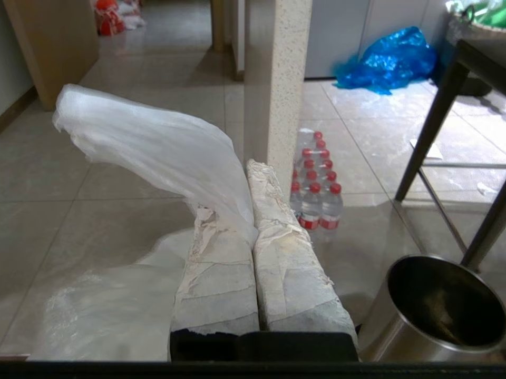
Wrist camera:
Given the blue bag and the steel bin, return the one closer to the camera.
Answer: the steel bin
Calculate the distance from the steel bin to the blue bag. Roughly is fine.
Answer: 179 cm
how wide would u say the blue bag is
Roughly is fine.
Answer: 32 cm
